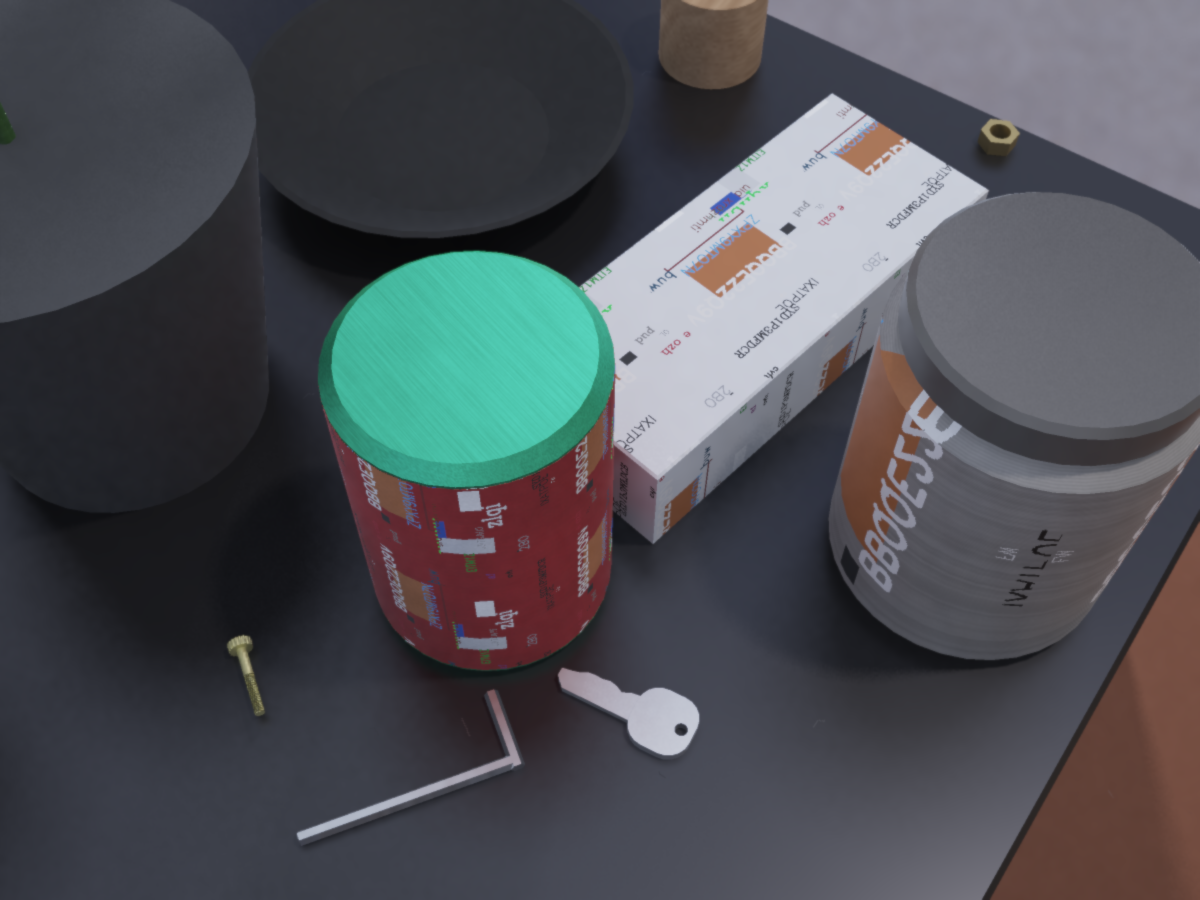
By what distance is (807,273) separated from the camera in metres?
0.444

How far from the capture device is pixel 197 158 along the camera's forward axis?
36.0cm

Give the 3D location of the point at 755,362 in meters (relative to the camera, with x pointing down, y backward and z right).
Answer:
(-0.027, -0.423, 0.048)

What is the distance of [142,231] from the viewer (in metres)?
0.345

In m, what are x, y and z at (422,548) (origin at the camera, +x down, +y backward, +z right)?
(0.025, -0.346, -0.045)

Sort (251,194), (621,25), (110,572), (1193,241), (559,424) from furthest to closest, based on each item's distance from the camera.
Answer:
(621,25), (1193,241), (110,572), (251,194), (559,424)

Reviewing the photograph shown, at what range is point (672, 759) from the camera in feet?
1.285

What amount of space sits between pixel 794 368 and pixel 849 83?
7.05 inches

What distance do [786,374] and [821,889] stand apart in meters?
0.154

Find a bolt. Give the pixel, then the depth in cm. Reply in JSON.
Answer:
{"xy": [242, 651], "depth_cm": 40.5}

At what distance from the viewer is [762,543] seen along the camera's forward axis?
0.432 m

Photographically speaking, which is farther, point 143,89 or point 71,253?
point 143,89

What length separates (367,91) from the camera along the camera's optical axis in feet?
1.781

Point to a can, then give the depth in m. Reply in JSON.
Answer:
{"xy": [477, 453], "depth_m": 0.318}

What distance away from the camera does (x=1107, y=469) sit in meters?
0.325

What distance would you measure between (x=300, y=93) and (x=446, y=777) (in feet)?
0.922

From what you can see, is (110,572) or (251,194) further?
(110,572)

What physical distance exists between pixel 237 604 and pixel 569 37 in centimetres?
26.3

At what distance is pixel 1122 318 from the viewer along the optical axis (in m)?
0.330
